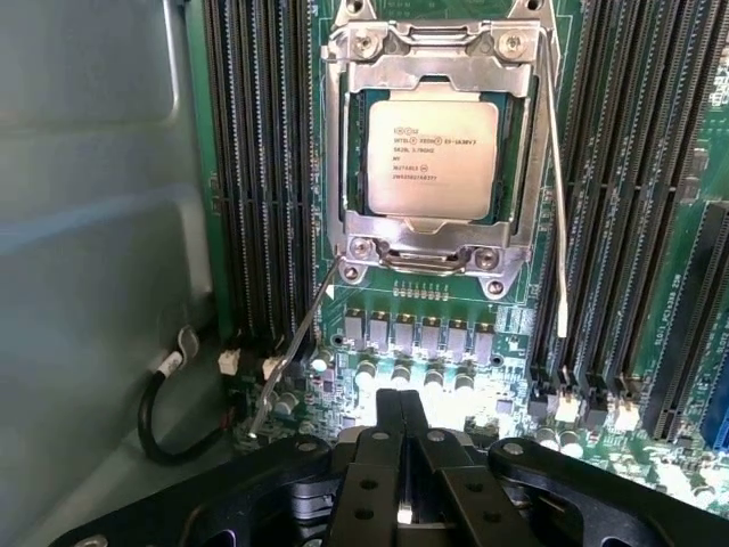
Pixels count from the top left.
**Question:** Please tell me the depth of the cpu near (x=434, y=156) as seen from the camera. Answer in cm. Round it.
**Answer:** Around 15 centimeters.

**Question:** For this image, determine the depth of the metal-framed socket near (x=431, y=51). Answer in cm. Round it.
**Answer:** The metal-framed socket near (x=431, y=51) sits about 14 centimeters away.

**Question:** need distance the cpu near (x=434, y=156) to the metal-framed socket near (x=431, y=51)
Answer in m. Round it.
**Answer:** ~0.03 meters

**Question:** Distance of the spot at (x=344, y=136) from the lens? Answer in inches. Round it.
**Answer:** It's roughly 6 inches from the lens.

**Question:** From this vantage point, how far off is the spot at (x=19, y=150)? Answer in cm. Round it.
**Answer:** Roughly 11 centimeters.

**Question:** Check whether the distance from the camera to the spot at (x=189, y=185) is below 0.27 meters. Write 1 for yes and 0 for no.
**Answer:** 1

